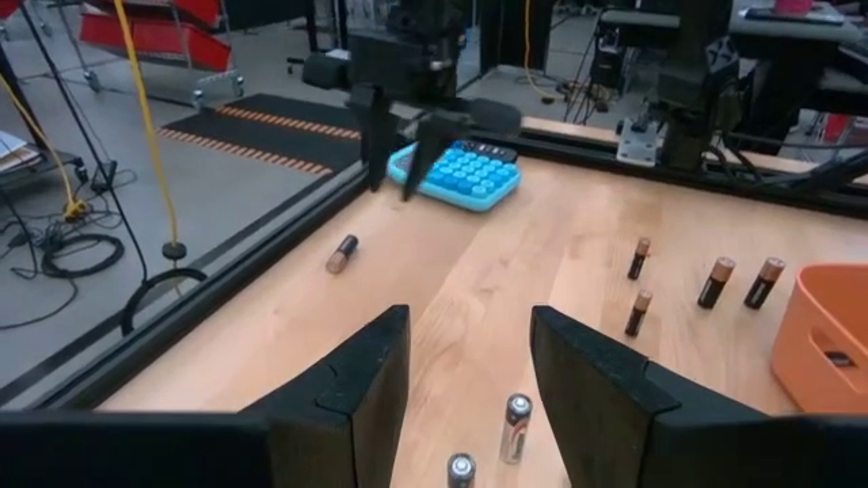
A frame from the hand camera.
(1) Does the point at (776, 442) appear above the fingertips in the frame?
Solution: No.
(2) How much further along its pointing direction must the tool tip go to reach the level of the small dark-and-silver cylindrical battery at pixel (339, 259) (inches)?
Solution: 11.6 in in the pointing direction.
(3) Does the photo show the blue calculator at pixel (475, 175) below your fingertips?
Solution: No.
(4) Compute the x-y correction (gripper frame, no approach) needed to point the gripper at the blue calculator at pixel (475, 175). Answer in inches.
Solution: The alignment correction needed for the blue calculator at pixel (475, 175) in the gripper frame is 1.4 in right and 1.8 in down.
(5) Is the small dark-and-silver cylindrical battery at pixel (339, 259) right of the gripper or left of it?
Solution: It's left for the small dark-and-silver cylindrical battery at pixel (339, 259).
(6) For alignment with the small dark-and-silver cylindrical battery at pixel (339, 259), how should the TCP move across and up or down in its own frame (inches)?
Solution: To line the gripper up with the small dark-and-silver cylindrical battery at pixel (339, 259) in its own frame, it should move 4.1 in left and 3.9 in down.
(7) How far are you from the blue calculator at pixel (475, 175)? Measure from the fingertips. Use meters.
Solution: Something like 0.449 m.
